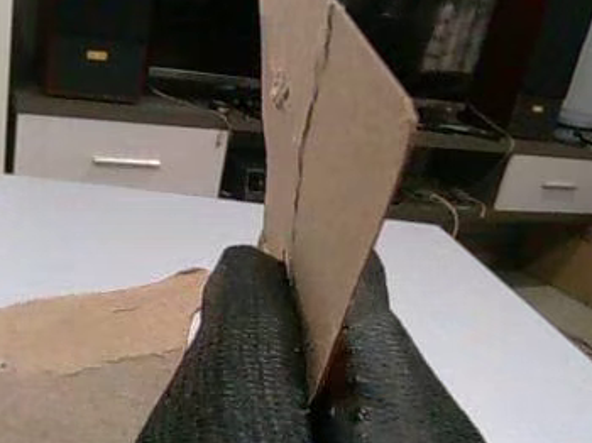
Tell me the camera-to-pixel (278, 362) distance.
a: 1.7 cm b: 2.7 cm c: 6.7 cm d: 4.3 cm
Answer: c
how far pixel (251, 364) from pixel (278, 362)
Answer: 0.3 cm
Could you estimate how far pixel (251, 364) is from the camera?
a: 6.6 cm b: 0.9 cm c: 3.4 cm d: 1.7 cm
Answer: a
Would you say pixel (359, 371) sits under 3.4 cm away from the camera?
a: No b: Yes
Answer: a
